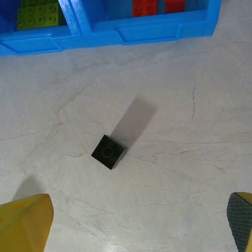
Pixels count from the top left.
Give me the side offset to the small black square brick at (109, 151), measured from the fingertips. left 3.7 centimetres
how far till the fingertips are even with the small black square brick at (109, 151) around 14.8 centimetres
